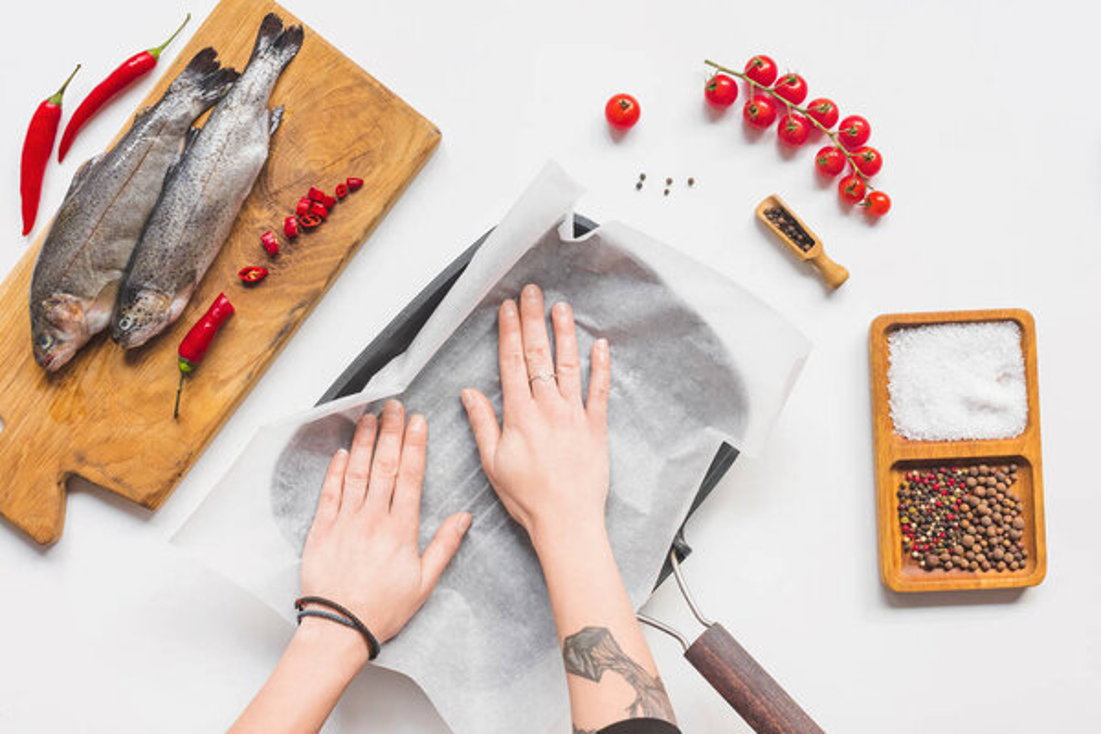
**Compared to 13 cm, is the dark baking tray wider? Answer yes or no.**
yes

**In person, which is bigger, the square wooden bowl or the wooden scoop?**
the square wooden bowl

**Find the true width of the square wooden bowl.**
12.2 cm

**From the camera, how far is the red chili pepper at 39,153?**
91.6 cm

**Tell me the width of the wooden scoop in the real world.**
2.2 cm

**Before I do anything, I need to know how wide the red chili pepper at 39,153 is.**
1.8 cm

